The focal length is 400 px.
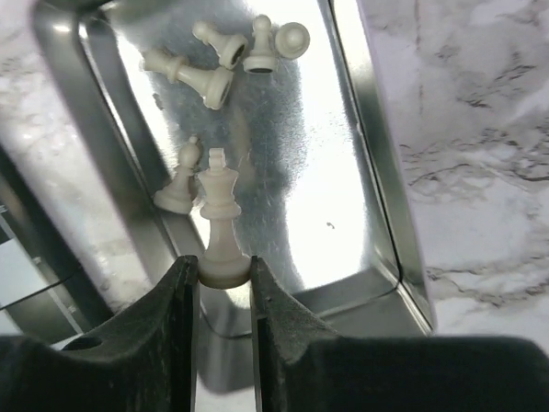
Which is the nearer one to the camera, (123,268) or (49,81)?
(49,81)

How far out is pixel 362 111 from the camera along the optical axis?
0.652 feet

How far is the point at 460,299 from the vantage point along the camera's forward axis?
0.782 ft

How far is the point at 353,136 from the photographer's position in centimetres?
20.3

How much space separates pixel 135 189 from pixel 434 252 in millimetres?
167

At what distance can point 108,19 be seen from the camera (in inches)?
7.15

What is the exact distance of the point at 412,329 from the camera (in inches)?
9.30

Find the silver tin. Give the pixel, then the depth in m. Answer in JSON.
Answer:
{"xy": [376, 175], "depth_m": 0.209}

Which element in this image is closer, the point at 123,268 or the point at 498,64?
the point at 498,64

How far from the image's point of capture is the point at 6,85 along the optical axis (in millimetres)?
189

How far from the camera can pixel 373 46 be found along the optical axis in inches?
7.58

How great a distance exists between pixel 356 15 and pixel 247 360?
19.7cm

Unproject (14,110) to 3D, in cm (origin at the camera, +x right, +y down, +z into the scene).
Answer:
(-13.3, -4.9, 19.2)

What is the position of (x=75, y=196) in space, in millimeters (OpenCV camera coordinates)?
(-108, -5, 208)

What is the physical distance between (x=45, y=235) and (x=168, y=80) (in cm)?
10.5

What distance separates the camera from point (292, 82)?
0.194m

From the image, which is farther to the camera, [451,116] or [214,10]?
[451,116]

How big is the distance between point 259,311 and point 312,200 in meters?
0.126
